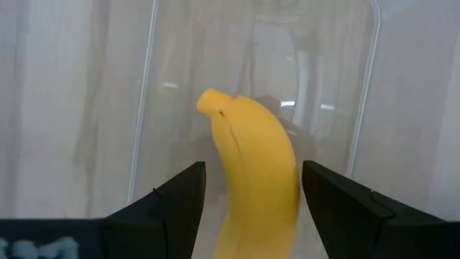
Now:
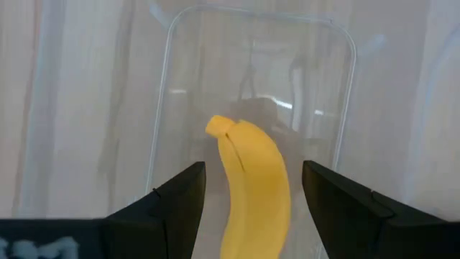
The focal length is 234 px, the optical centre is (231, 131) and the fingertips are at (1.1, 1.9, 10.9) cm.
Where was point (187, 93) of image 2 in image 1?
[176, 88]
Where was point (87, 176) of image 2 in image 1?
[61, 169]
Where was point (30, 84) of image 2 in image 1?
out of view
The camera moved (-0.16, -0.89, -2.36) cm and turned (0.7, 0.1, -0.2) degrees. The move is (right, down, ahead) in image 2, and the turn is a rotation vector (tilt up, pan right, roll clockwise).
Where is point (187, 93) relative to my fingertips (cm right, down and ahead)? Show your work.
Same point in image 1: (176, 88)
Lens distortion: small
With the camera's turn undone = (176, 88) rotated by (-0.7, -0.1, 0.2) degrees = (176, 91)
Parallax in x = 176 − 187 = -11 px
Pixels from centre = 176 − 231 = -55 px
Depth = (focal length × move right − pixels from centre × move ahead) / parallax = (234 × (-0.16) − (-55) × (-2.36)) / (-11) = (-37.44 − 129.8) / (-11) = -167.24 / (-11) = 15.2 cm
Right of the camera = (x − centre x) × depth / focal length = (187 − 231) × 15.2 / 234 = -2.9 cm
Down from the camera = (y − centre y) × depth / focal length = (93 − 131) × 15.2 / 234 = -2.5 cm
From the fingertips = (right, down, depth) − fingertips = (-2.9, -2.5, 15.2) − (1.1, 1.9, 10.9) = (-4.0, -4.4, 4.3) cm
Would closing now pinch that exact spot? no
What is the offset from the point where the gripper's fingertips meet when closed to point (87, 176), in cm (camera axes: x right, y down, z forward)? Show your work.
Same point in image 1: (61, 169)
Lens distortion: small
With the camera's turn undone = (61, 169) rotated by (-0.7, -0.1, 0.2) degrees = (60, 171)
Parallax in x = 60 − 87 = -27 px
Pixels from centre = 60 − 231 = -171 px
Depth = (focal length × move right − pixels from centre × move ahead) / parallax = (234 × (-0.16) − (-171) × (-2.36)) / (-27) = (-37.44 − 403.56) / (-27) = -441 / (-27) = 16.3 cm
Right of the camera = (x − centre x) × depth / focal length = (87 − 231) × 16.3 / 234 = -10.0 cm
Down from the camera = (y − centre y) × depth / focal length = (176 − 131) × 16.3 / 234 = 3.1 cm
From the fingertips = (right, down, depth) − fingertips = (-10.0, 3.1, 16.3) − (1.1, 1.9, 10.9) = (-11.1, 1.2, 5.4) cm
Would closing now pinch that exact spot? no
